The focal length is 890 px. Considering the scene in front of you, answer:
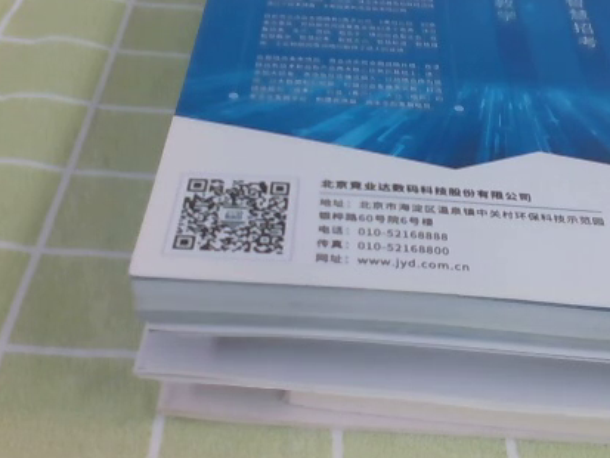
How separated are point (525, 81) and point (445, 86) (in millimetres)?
26

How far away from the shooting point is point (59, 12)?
39.4 cm

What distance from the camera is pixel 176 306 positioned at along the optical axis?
21.9 centimetres

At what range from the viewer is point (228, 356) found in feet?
0.787

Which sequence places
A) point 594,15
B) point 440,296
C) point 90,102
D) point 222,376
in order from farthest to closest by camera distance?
point 90,102, point 594,15, point 222,376, point 440,296

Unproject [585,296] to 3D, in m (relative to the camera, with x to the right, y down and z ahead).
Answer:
(0.067, 0.016, 0.212)

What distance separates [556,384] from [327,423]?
0.063 m

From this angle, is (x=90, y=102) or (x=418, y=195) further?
(x=90, y=102)

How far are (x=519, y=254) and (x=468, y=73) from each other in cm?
7.8

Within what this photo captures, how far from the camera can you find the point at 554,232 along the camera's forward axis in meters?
0.227

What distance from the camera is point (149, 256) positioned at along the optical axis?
21.7 centimetres

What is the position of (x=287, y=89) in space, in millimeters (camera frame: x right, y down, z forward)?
(-5, -42, 267)

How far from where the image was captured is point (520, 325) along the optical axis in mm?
217

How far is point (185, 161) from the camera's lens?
24.2 cm

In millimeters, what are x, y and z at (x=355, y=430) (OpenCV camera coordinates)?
(14, 55, 247)

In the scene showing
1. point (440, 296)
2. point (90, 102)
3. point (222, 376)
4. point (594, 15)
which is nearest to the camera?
point (440, 296)

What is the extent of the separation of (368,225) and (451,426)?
6.3 cm

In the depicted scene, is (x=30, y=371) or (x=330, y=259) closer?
(x=330, y=259)

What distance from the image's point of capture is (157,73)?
36.5 centimetres

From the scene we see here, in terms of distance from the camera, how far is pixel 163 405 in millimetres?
249

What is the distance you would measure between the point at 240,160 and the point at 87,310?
71 mm

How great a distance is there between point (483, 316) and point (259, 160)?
74 mm
